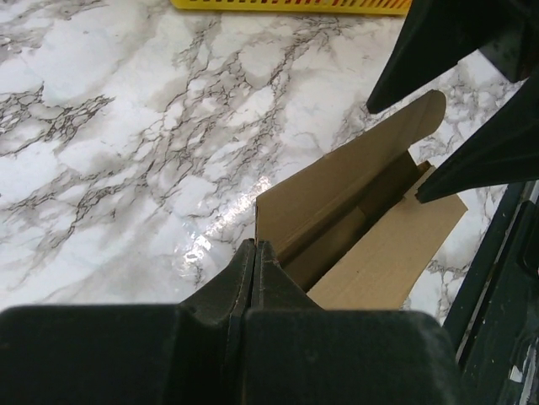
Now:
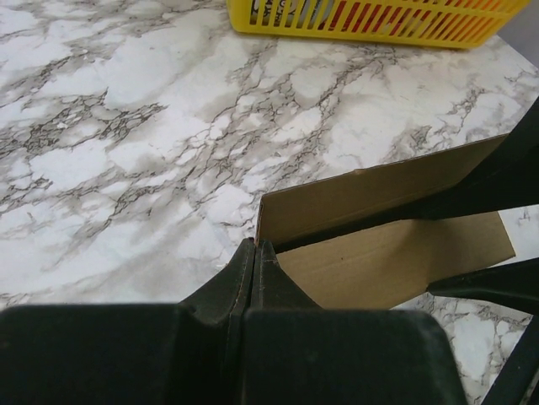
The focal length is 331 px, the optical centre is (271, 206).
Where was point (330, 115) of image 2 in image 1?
[282, 93]
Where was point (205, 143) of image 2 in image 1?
[160, 135]
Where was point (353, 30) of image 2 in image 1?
[296, 2]
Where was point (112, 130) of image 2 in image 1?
[57, 130]
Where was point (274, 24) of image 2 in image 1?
[217, 0]
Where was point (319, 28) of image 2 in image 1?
[263, 1]
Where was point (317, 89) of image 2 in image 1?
[267, 67]
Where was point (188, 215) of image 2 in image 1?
[154, 212]
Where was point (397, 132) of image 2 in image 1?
[347, 106]
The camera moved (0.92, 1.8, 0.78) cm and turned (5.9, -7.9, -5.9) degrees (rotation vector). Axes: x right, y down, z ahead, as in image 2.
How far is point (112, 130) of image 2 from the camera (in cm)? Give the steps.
Match in image 1: (57, 130)
Lens distortion: small
Corrected for the turn = (57, 130) rotated by (-5.9, 7.9, 5.9) degrees = (126, 152)
Disparity in y = 152 - 130 = 22 px
Pixels from centre = 152 - 206 = -54 px
Depth = (focal length * move down - pixels from centre * move ahead) / disparity = (331 * 1.8 - (-54) * 0.78) / 22 = (595.8 - (-42.12)) / 22 = 637.92 / 22 = 29.0 cm
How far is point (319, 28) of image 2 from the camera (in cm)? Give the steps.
Match in image 1: (263, 1)
Lens distortion: small
Corrected for the turn = (263, 1) rotated by (-5.9, 7.9, 5.9) degrees = (326, 46)
Disparity in y = 46 - 28 = 18 px
Pixels from centre = 46 - 206 = -160 px
Depth = (focal length * move down - pixels from centre * move ahead) / disparity = (331 * 1.8 - (-160) * 0.78) / 18 = (595.8 - (-124.8)) / 18 = 720.6 / 18 = 40.0 cm
